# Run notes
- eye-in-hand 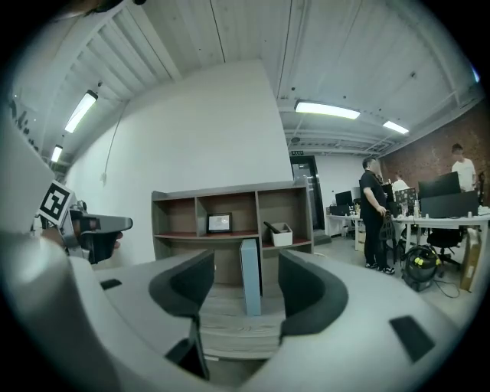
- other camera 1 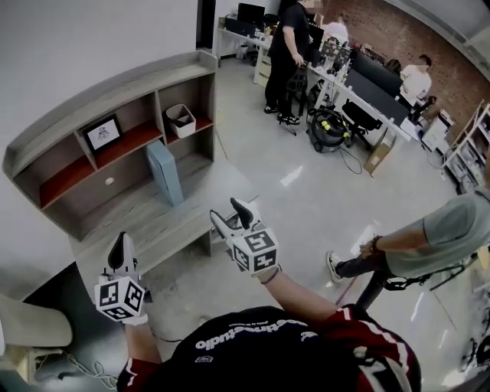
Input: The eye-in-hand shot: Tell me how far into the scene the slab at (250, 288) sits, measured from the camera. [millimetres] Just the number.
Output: 371
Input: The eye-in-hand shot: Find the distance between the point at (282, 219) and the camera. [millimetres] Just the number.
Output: 632
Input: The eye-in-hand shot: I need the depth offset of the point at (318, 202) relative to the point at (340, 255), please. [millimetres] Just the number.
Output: 1253
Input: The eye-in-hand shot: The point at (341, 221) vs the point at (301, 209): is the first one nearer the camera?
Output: No.
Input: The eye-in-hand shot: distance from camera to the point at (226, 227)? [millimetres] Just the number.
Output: 626
